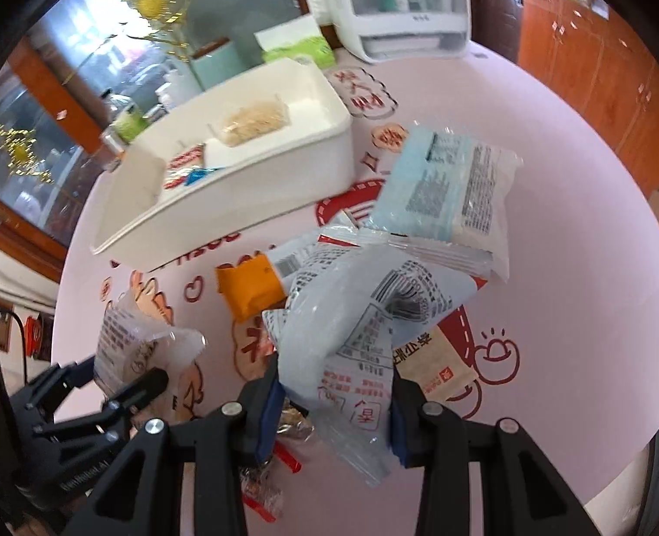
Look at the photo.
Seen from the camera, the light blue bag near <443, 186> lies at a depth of 8.3 inches.
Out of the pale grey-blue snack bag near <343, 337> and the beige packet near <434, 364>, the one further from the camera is the beige packet.
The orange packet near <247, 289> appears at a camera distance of 7.7 inches.
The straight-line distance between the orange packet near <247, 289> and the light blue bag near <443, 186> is 7.3 inches.
